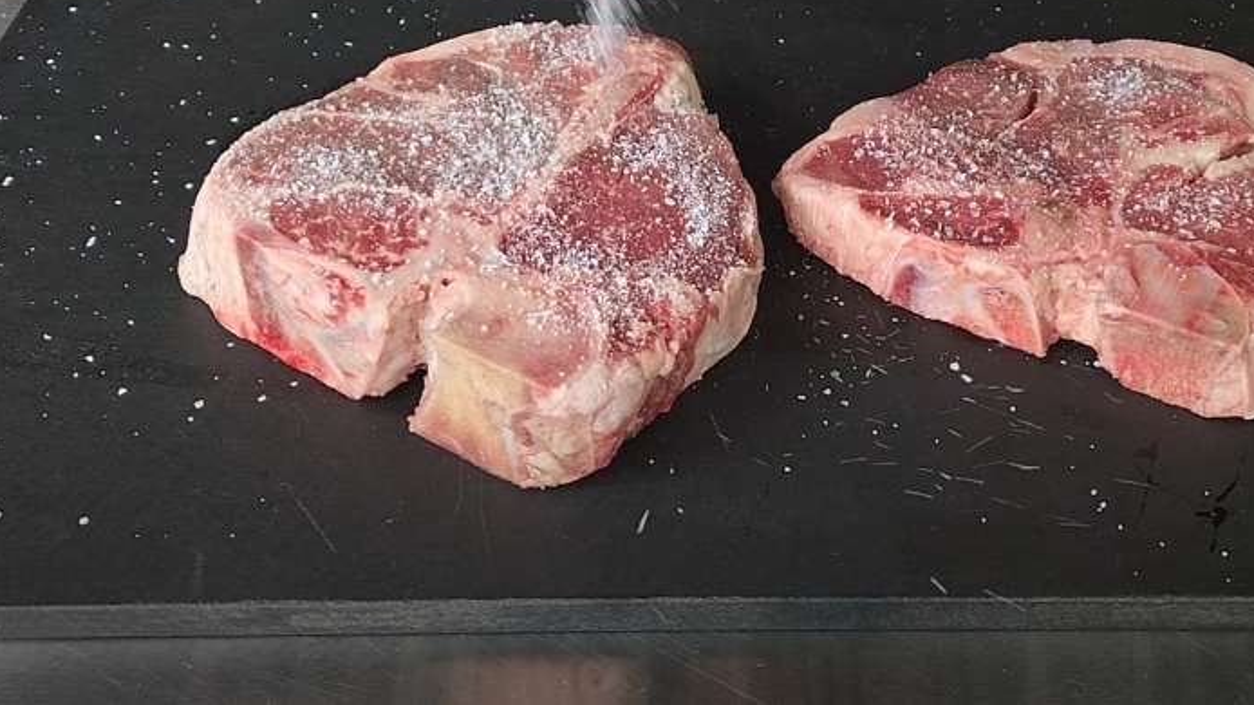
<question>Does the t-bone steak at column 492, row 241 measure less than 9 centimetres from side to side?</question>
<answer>no</answer>
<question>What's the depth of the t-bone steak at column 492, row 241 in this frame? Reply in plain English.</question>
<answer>Somewhere near 71.5 centimetres.</answer>
